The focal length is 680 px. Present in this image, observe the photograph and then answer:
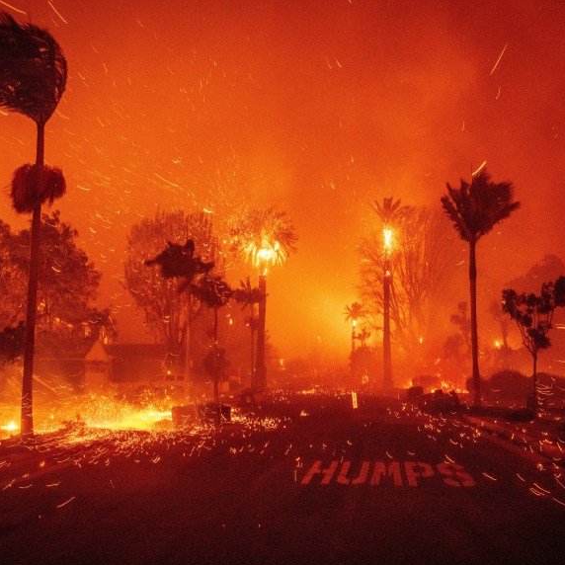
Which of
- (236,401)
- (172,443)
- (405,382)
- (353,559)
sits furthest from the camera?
(405,382)

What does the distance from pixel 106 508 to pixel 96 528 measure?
1.36 m

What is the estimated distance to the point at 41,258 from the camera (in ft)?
143

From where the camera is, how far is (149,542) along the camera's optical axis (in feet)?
26.1

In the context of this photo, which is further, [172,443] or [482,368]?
[482,368]

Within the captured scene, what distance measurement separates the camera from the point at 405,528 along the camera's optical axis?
8621 mm

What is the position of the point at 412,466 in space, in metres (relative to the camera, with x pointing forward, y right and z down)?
(14.58, 2.76, 3.91)

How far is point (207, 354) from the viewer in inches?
2680

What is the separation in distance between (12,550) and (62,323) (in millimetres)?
40198

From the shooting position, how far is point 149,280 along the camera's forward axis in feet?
188

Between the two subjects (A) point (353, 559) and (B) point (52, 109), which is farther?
(B) point (52, 109)

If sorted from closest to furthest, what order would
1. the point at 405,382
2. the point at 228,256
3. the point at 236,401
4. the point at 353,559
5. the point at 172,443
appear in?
the point at 353,559 < the point at 172,443 < the point at 236,401 < the point at 228,256 < the point at 405,382

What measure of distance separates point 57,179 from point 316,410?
67.0ft

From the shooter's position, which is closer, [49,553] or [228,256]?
[49,553]

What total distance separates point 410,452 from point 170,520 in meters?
9.25

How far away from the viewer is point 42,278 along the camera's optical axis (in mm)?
44098

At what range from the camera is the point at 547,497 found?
1134cm

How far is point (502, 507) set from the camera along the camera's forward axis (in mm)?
10226

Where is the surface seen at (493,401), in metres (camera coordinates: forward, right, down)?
(41.02, 12.60, 7.11)

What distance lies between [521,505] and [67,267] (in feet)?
126

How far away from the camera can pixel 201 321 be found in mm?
71976

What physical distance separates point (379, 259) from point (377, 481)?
168 ft

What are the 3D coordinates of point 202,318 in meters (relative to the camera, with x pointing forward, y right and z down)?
(71.60, -8.32, 3.77)
